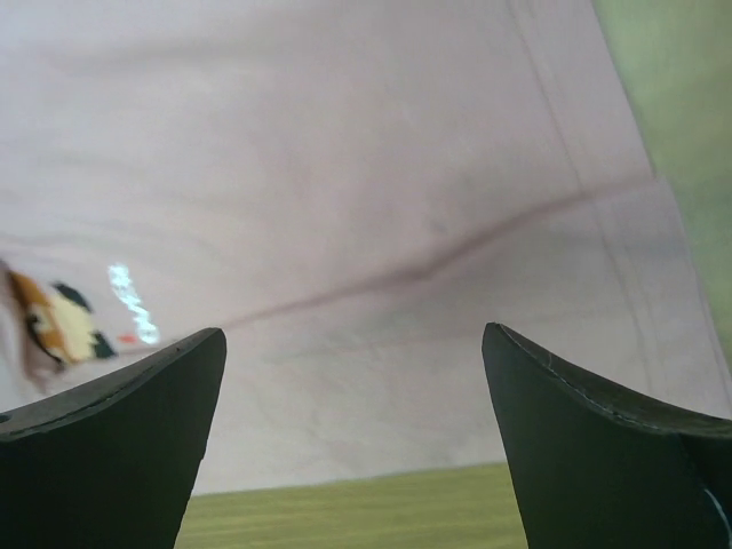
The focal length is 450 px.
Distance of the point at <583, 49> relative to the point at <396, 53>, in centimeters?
7.6
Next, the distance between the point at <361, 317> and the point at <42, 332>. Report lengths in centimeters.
25.2
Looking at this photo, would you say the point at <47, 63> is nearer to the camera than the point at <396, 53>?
No
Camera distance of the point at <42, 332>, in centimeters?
32.8
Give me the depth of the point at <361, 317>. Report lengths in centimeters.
23.9
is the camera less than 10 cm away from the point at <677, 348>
No
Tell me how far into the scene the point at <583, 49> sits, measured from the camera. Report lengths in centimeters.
17.4
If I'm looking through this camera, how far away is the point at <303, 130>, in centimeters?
22.1
